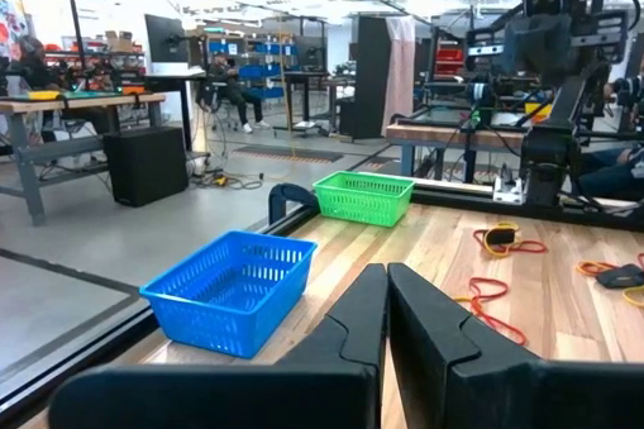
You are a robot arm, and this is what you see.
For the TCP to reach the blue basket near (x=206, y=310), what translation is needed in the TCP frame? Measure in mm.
left 129, down 134 and forward 190
